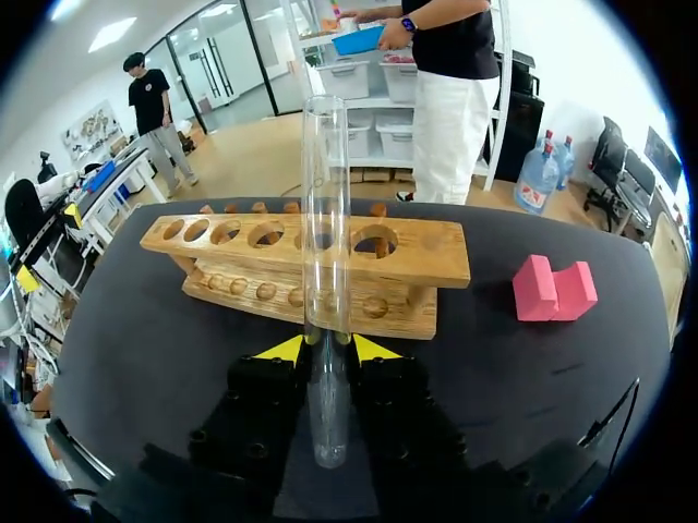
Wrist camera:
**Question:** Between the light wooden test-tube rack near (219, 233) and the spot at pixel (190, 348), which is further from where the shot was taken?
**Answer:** the spot at pixel (190, 348)

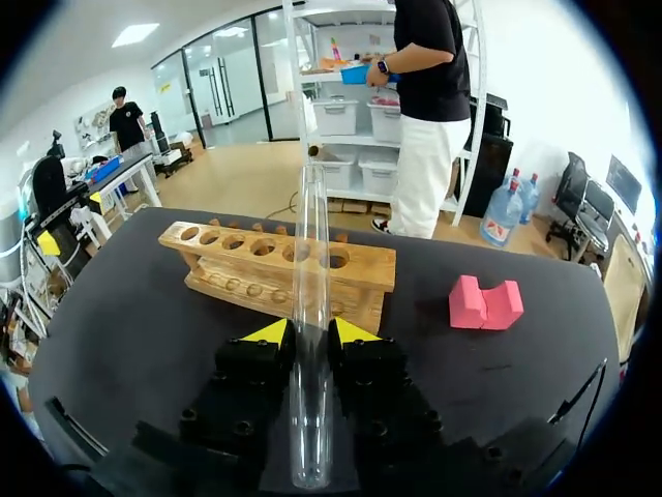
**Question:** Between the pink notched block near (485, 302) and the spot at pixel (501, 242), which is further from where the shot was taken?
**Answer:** the spot at pixel (501, 242)

